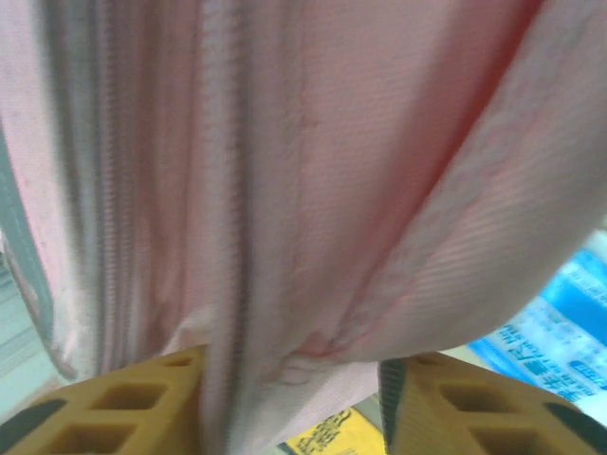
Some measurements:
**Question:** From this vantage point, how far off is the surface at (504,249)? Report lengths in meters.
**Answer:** 0.060 meters

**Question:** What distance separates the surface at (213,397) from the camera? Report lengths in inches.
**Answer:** 2.8 inches

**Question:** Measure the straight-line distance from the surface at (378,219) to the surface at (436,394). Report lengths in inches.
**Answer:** 1.3 inches

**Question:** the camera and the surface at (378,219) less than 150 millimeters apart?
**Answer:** yes

